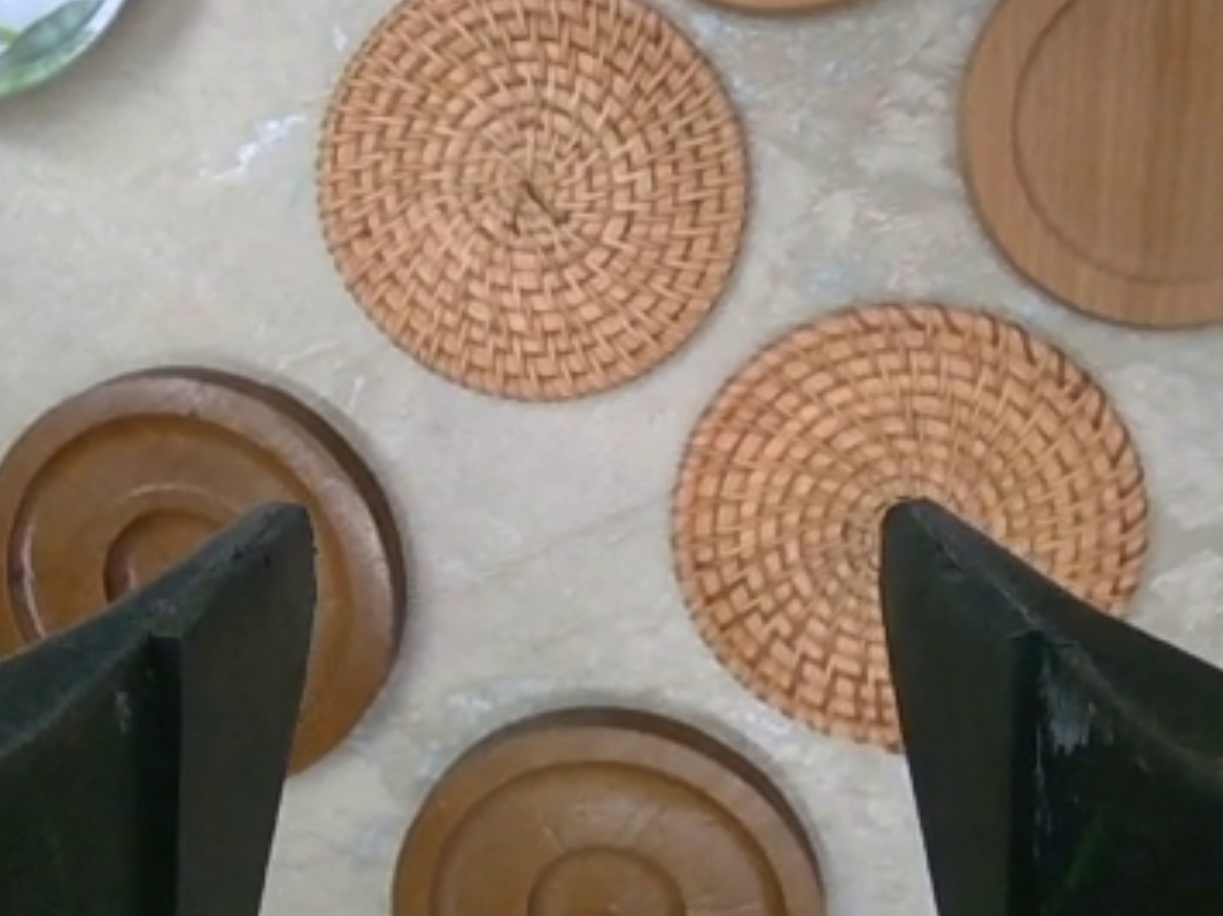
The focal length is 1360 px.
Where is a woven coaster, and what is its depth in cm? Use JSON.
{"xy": [532, 142], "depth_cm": 30.5}
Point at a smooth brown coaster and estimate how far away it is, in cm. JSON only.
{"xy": [608, 900], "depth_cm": 34.0}
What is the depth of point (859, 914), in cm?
34.0
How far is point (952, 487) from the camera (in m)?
0.310
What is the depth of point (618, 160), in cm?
30.4
